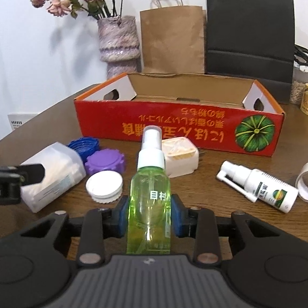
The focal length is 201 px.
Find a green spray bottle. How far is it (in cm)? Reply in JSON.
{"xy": [149, 197], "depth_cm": 12.9}
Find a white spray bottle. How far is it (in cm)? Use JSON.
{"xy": [262, 187], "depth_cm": 18.9}
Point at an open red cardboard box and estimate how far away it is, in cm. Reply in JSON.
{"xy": [176, 130], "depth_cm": 29.2}
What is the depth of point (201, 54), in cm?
53.3
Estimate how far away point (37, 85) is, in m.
0.879
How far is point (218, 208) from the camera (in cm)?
20.1
